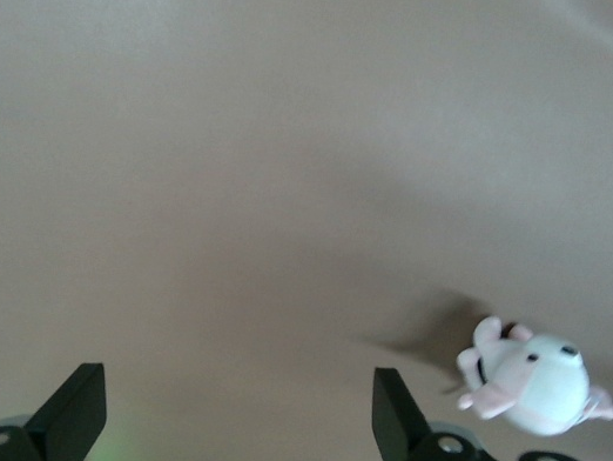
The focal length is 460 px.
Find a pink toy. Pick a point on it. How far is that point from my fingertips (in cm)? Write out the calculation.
Where the fingertips would meet: pixel (239, 396), depth ~ 16.4 cm
Pink toy: pixel (524, 376), depth ~ 56.2 cm
Forward = object depth - fingertip depth = 56.2 - 16.4 = 39.8 cm
Right of the fingertips ~ 33.0 cm
Down from the fingertips ~ 12.8 cm
Straight-line distance = sqrt(forward**2 + right**2 + down**2) = sqrt(39.8**2 + 33.0**2 + 12.8**2) = 53.3 cm
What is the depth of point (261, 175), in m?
0.555
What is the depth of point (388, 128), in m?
0.545
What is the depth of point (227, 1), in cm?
49.5
